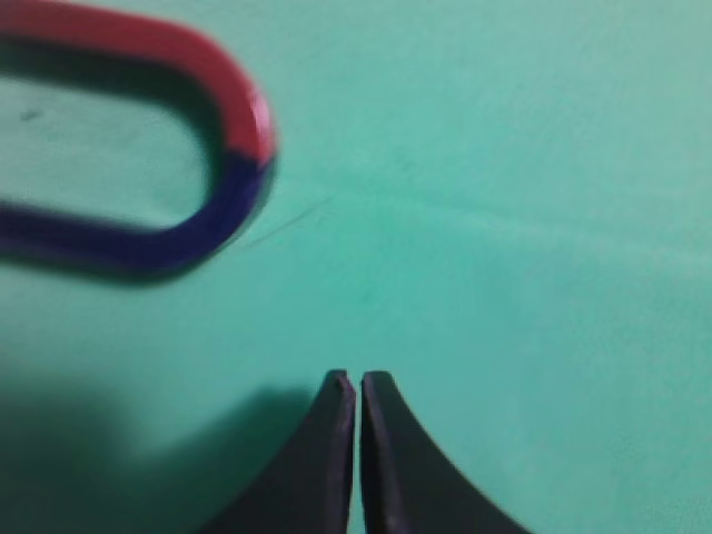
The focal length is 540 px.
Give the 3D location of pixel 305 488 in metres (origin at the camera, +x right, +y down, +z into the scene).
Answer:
(-0.007, 0.032, 0.072)

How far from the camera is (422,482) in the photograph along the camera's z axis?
0.243ft

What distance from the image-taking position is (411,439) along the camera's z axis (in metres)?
0.09

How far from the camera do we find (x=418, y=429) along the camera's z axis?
8.9 centimetres

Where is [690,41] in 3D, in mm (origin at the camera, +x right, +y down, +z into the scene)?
(100, -62, 166)

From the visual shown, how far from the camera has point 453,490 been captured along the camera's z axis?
73 mm

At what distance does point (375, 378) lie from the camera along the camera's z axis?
11.0cm

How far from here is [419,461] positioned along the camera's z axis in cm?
8.0

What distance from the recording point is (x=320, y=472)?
7.6cm

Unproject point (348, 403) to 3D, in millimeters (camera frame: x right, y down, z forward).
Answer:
(-2, 28, 98)

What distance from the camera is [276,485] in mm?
72

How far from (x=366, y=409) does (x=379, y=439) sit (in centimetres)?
1.1

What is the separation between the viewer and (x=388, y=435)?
0.09 meters
